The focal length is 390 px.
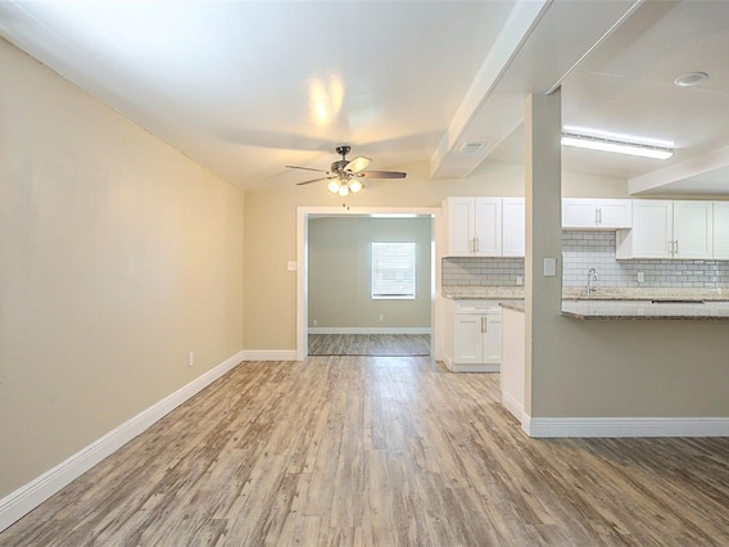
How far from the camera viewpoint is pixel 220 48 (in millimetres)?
2239

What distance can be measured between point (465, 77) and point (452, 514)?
2934mm

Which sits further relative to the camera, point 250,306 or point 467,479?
point 250,306

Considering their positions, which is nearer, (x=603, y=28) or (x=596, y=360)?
(x=603, y=28)

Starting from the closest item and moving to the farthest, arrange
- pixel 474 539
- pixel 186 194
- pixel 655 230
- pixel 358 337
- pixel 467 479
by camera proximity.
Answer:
1. pixel 474 539
2. pixel 467 479
3. pixel 186 194
4. pixel 655 230
5. pixel 358 337

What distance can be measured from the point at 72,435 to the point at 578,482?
299 cm

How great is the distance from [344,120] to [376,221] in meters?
4.87

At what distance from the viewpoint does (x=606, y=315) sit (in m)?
2.68

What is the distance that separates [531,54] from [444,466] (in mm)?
2584

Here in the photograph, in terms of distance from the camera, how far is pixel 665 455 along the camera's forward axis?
8.60ft

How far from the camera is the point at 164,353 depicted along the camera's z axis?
3.45 meters

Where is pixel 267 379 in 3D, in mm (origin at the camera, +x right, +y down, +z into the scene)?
(-1124, 1228, 4574)

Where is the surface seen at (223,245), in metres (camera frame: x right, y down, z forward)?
(-1.72, -0.34, 4.85)

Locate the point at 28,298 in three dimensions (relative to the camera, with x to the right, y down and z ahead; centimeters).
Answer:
(-174, 13, 206)

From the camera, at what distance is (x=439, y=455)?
2644mm

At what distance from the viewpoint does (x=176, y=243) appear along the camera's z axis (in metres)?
3.66

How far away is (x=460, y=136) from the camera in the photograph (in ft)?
12.4

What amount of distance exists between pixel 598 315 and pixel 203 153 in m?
3.69

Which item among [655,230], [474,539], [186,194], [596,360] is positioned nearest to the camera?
[474,539]

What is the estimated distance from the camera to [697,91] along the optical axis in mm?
2995

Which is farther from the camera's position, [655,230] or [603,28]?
[655,230]

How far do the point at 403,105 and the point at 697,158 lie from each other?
3505 mm

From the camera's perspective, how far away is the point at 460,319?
193 inches
